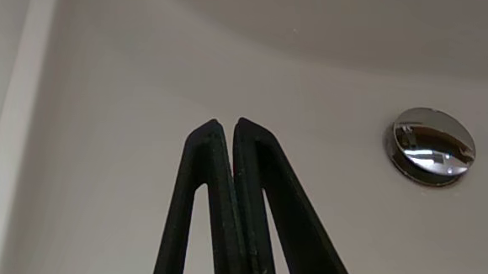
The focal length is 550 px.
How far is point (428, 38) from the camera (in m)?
0.461
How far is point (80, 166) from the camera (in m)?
0.331
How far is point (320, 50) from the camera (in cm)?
46.9
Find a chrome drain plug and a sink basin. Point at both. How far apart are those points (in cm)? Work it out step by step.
Chrome drain plug: pixel (427, 137), depth ≈ 44.0 cm
Sink basin: pixel (278, 2), depth ≈ 44.3 cm
Offset in the image plane ≈ 16.3 cm
Depth offset = 44.3 − 44.0 = 0.3 cm
Straight-line distance = √(offset in the image plane² + depth offset²) = √(16.3² + 0.3²) = 16.3 cm
